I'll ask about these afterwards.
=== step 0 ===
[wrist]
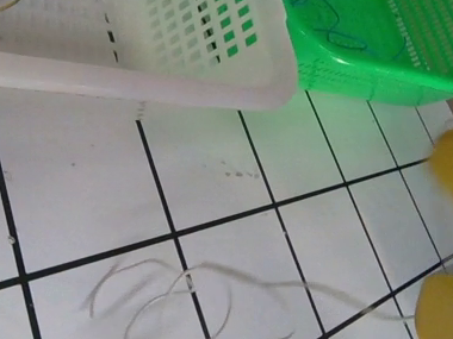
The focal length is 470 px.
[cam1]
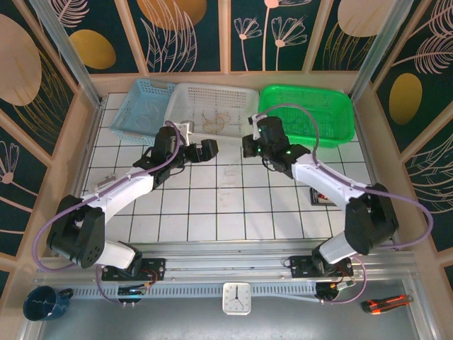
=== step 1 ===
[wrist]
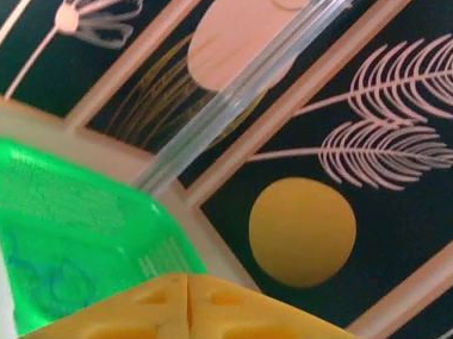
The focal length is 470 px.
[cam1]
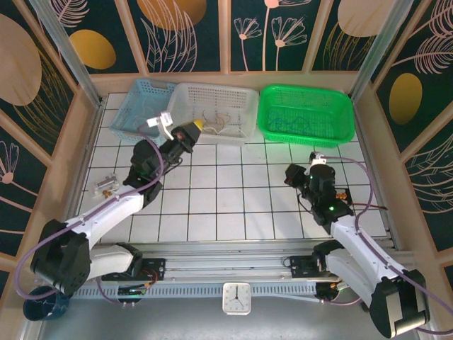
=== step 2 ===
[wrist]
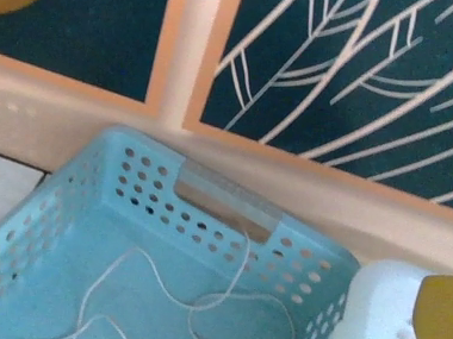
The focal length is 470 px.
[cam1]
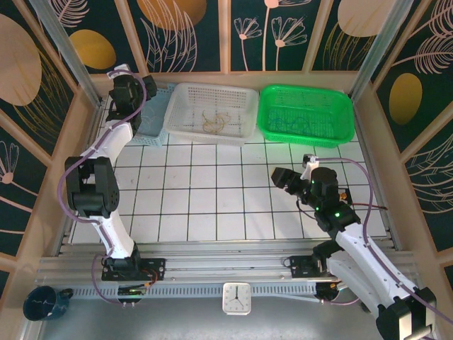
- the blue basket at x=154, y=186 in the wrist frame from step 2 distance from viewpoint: 36.5 centimetres
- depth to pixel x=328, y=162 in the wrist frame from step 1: 80.7 centimetres
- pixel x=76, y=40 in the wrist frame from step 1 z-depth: 58.2 centimetres
